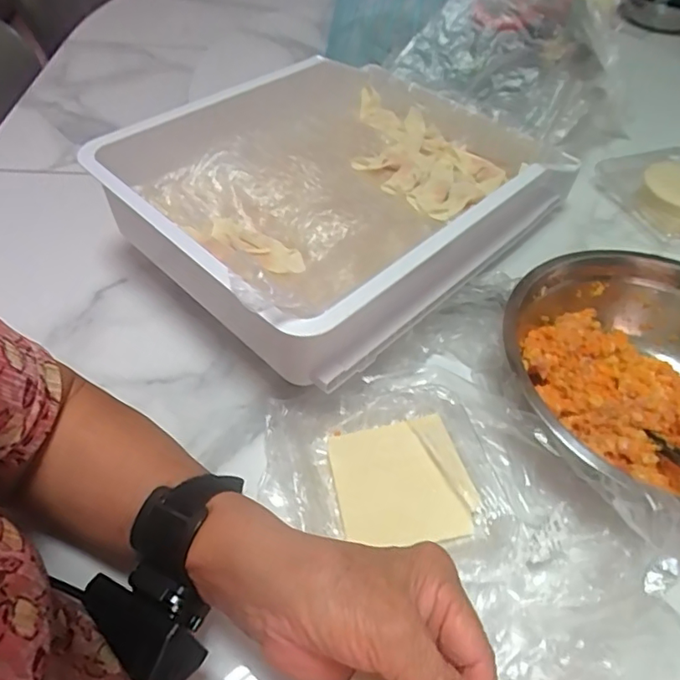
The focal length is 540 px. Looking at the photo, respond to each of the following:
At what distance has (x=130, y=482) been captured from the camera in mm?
292

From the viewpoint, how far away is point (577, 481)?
376mm

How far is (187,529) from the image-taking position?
0.893ft

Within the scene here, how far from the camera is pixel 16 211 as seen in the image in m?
0.624

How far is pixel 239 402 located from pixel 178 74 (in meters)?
0.576

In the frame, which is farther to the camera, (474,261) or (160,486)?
(474,261)

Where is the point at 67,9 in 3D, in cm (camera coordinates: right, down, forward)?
(-60.5, -73.4, 120.9)

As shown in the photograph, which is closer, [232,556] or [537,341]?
[232,556]

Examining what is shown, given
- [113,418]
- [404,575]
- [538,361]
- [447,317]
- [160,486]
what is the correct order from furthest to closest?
[447,317]
[538,361]
[113,418]
[160,486]
[404,575]

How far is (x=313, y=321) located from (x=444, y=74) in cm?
41.8

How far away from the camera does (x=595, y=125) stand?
24.82 inches

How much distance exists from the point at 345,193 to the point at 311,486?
26.6 centimetres

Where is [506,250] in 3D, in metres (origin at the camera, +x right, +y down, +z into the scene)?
(0.148, -0.080, 0.486)

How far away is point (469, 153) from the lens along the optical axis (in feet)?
1.907

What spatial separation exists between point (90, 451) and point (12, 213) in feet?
1.484

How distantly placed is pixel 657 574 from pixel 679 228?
1.294 feet

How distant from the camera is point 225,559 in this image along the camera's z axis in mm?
251

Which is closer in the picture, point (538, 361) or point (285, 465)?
point (285, 465)

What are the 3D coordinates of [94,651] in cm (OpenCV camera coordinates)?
(-13.5, 17.1, 30.0)

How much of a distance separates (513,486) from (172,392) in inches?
10.50

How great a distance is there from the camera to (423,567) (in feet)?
0.806

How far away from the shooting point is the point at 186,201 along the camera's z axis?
48.6 centimetres

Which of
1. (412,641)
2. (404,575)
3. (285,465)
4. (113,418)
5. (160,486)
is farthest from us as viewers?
(285,465)
